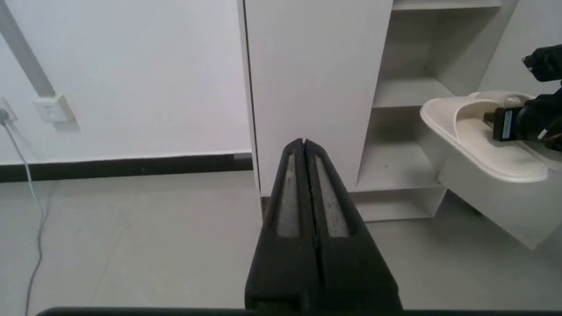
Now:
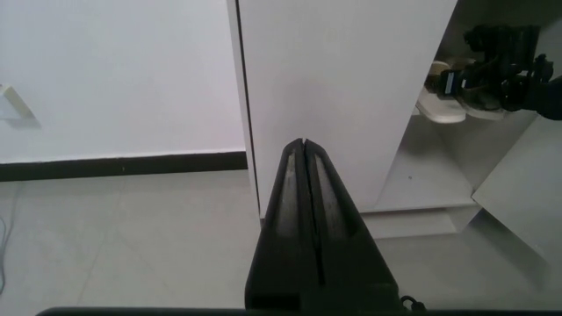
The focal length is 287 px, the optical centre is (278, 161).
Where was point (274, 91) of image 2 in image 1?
[271, 84]
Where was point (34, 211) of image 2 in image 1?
[66, 203]
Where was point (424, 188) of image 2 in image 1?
[395, 174]
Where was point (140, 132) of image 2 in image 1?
[161, 135]
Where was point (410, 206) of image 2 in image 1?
[383, 187]
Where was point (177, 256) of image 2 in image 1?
[190, 236]
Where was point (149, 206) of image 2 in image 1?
[165, 198]
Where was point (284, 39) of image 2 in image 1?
[277, 46]
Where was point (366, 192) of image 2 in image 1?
[345, 172]
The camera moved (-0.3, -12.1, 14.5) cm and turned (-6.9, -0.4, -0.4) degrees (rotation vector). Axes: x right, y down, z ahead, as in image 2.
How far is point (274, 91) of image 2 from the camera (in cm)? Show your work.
Same point in image 1: (271, 84)
Lens distortion: small
Corrected for the turn = (271, 84) rotated by (6.9, 0.4, 0.4) degrees = (273, 45)
Shift in y = 45 − 91 = -46 px
Pixels from centre = 45 − 161 = -116 px
Depth = (focal length × move down − pixels from centre × move ahead) / shift = (287 × (-12.1) − (-116) × 14.5) / (-46) = (-3472.7 − (-1682)) / (-46) = -1790.7 / (-46) = 38.9 cm
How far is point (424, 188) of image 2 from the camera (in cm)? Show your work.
Same point in image 1: (395, 174)
Lens distortion: small
Corrected for the turn = (395, 174) rotated by (6.9, 0.4, 0.4) degrees = (398, 140)
Shift in y = 140 − 188 = -48 px
Pixels from centre = 140 − 161 = -21 px
Depth = (focal length × move down − pixels from centre × move ahead) / shift = (287 × (-12.1) − (-21) × 14.5) / (-48) = (-3472.7 − (-304.5)) / (-48) = -3168.2 / (-48) = 66.0 cm
